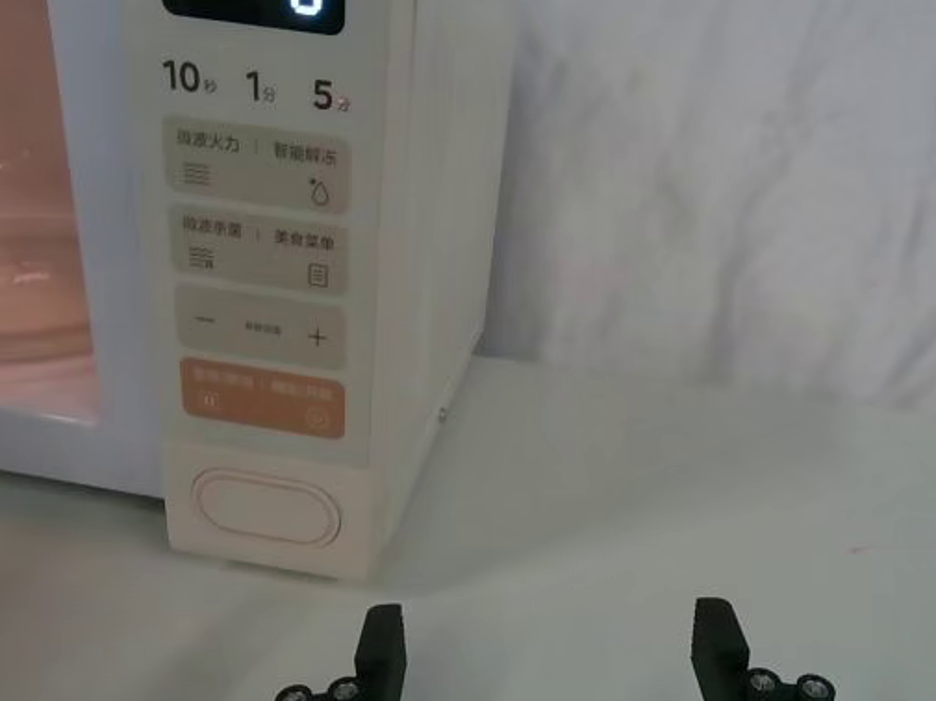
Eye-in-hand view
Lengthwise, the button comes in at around 5.7 cm.
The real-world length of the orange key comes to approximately 5.8 cm.
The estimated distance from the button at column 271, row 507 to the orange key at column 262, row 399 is 4.5 cm.
